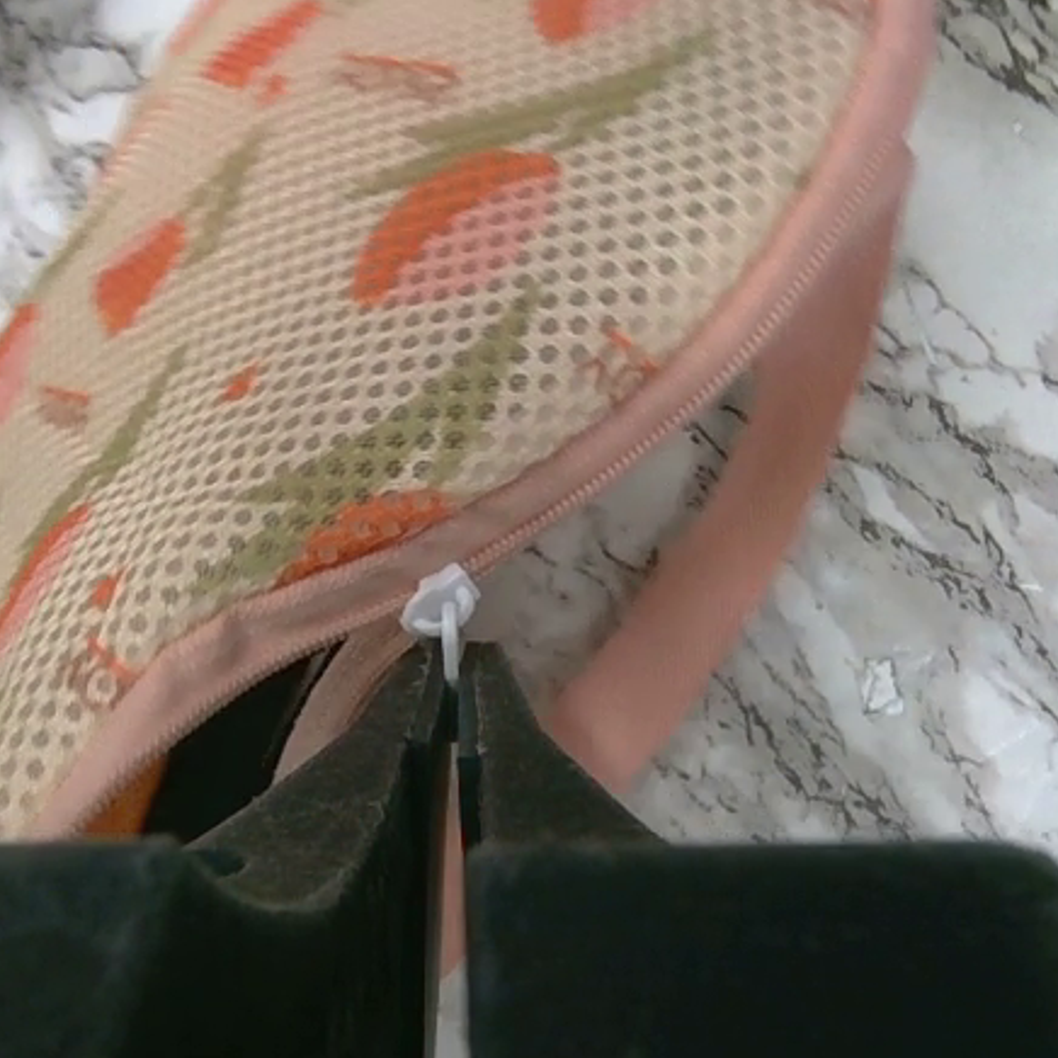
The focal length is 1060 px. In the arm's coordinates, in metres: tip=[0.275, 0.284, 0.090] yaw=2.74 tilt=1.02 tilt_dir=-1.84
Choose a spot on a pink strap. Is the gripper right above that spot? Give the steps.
Pink strap: at (619, 709)
Where the gripper would land: (543, 661)
Offset right in the picture ≈ 0.017 m
Offset up in the picture ≈ -0.010 m
Picture right, in the arm's axes = (cos(yaw), sin(yaw)) = (cos(2.74), sin(2.74)) = (-0.920, 0.391)
Picture up, in the arm's axes = (-sin(yaw), cos(yaw)) = (-0.391, -0.920)
Move = offset right * picture right + offset up * picture up = 0.017 * (-0.920, 0.391) + (-0.010) * (-0.391, -0.920) = (-0.012, 0.016) m
Target = tip + move = (0.275, 0.284) + (-0.012, 0.016) = (0.263, 0.300) m
Distance to move = sqrt((-0.012)^2 + 0.016^2) = 0.02000 m
Lined up (within 0.02 m)? 0.02000 >= 0.02, so no
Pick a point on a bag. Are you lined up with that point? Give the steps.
Bag: at (498, 192)
Where the gripper would land: (543, 661)
Offset right in the picture ≈ 0.011 m (as if seen from straight overhead; perspective puts the point's pixel left of the landing spot)
Offset up in the picture ≈ 0.062 m
Picture right, in the arm's axes = (cos(yaw), sin(yaw)) = (cos(2.74), sin(2.74)) = (-0.920, 0.391)
Picture up, in the arm's axes = (-sin(yaw), cos(yaw)) = (-0.391, -0.920)
Move = offset right * picture right + offset up * picture up = 0.011 * (-0.920, 0.391) + 0.062 * (-0.391, -0.920) = (-0.034, -0.053) m
Target = tip + move = (0.275, 0.284) + (-0.034, -0.053) = (0.241, 0.231) m
Distance to move = sqrt((-0.034)^2 + (-0.053)^2) = 0.063 m
Lined up (within 0.02 m)? 0.063 >= 0.02, so no
